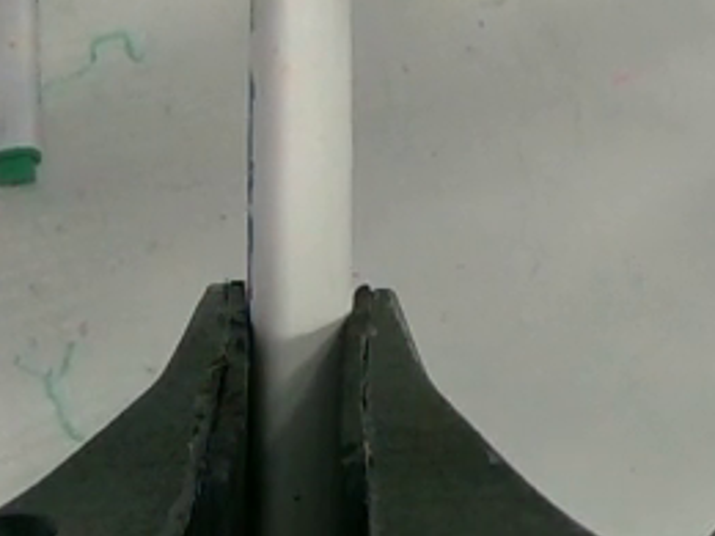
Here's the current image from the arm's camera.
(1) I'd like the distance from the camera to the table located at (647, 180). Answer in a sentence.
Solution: Along the camera's viewing axis, the table located at (647, 180) is 0.428 m out.
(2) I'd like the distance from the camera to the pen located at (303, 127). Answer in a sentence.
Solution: Along the camera's viewing axis, the pen located at (303, 127) is 0.123 m out.
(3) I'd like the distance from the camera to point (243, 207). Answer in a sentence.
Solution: Along the camera's viewing axis, point (243, 207) is 0.302 m out.
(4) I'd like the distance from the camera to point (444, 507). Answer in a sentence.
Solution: Along the camera's viewing axis, point (444, 507) is 0.079 m out.
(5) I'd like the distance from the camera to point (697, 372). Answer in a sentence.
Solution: Along the camera's viewing axis, point (697, 372) is 0.426 m out.
